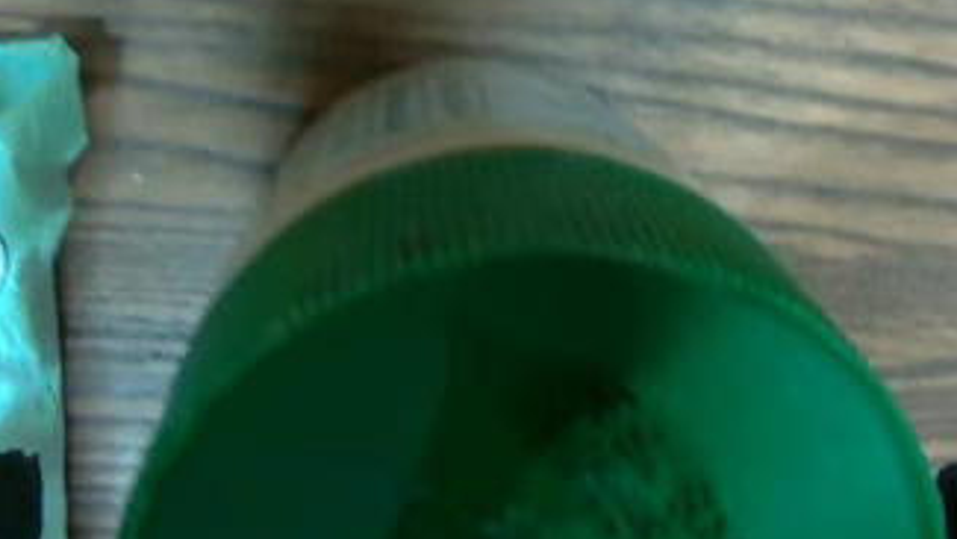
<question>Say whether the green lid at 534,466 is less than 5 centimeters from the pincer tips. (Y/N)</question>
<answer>Y</answer>
